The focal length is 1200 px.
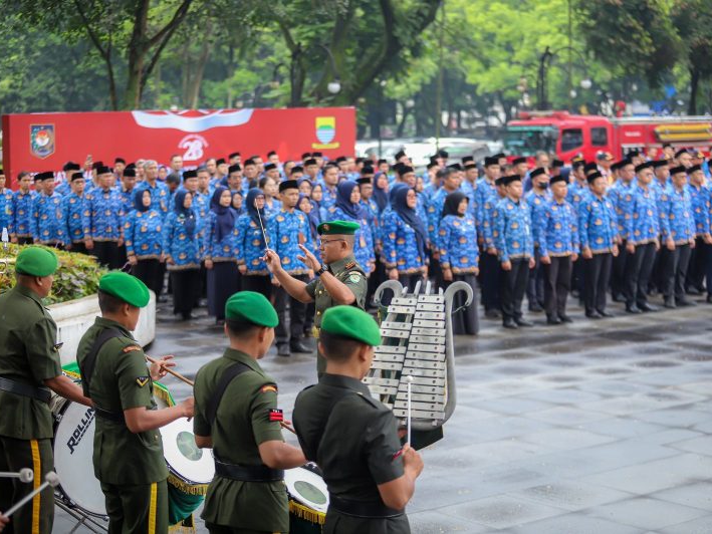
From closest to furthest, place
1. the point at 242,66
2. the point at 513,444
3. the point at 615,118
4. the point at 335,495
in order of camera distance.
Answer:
1. the point at 335,495
2. the point at 513,444
3. the point at 615,118
4. the point at 242,66

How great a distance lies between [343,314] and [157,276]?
13.5 metres

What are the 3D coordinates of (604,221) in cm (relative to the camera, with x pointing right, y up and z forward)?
(346, 64, 1682)

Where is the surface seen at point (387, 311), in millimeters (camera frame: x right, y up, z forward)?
(228, -328, 8839)

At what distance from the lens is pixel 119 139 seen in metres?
22.3

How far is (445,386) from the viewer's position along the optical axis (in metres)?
7.83

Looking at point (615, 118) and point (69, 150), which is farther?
point (615, 118)

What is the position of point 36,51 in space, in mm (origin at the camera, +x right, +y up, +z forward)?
(-8269, 5578, 31087)

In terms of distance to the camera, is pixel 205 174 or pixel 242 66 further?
pixel 242 66

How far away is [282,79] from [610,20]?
25513mm

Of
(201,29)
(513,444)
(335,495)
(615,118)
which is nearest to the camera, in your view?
(335,495)

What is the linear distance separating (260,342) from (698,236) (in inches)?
583

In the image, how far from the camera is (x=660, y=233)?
18.1 metres

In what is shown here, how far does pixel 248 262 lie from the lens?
14878 millimetres

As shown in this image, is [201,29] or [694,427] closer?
[694,427]

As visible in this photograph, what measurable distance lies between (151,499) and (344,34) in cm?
2956

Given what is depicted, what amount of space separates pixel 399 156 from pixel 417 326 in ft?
39.2

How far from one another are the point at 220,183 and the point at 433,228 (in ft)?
11.7

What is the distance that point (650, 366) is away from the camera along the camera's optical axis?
1361cm

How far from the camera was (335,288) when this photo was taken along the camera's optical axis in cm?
815

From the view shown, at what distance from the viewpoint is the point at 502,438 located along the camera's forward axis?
10342 mm

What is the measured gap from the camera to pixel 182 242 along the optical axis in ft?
54.1

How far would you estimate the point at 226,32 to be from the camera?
33.7m
